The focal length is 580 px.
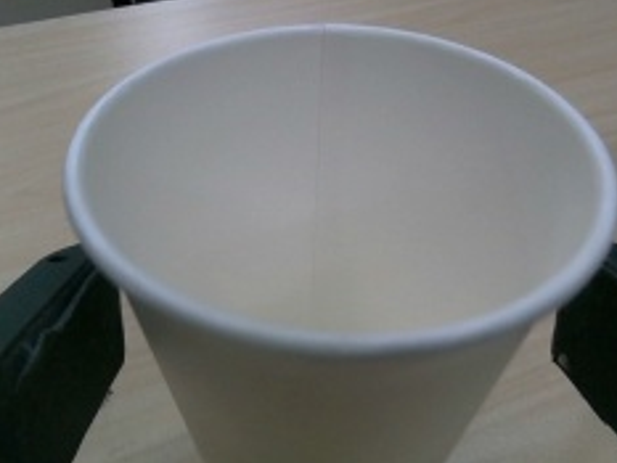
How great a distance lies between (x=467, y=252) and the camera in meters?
0.10

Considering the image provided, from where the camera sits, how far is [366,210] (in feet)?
0.41

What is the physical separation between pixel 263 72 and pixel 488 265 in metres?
0.06

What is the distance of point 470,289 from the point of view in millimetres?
97

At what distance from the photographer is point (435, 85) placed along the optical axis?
107 mm

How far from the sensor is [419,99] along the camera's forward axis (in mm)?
110

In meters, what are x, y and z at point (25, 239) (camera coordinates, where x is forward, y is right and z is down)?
(0.197, -0.099, 0.003)

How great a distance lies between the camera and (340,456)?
7.8 cm

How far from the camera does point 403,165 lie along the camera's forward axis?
0.12 meters

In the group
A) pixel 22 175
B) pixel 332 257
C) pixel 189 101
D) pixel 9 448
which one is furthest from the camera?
pixel 22 175

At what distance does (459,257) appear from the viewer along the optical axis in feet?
0.32

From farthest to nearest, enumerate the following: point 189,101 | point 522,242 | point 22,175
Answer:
1. point 22,175
2. point 189,101
3. point 522,242

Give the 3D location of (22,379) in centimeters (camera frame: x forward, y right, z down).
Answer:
(6.2, -3.2, 1.6)

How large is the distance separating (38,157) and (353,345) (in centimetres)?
22.0

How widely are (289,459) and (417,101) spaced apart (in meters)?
0.07

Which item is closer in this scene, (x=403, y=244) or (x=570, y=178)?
(x=570, y=178)

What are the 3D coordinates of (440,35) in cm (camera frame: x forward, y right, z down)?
(33.5, 7.6, -11.3)

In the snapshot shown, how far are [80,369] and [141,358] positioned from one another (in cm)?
8.7

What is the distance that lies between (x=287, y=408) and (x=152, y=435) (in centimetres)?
9.0

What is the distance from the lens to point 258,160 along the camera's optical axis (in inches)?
4.63

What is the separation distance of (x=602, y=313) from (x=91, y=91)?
0.847ft

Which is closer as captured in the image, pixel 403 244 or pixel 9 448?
pixel 9 448

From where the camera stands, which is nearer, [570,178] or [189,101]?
[570,178]
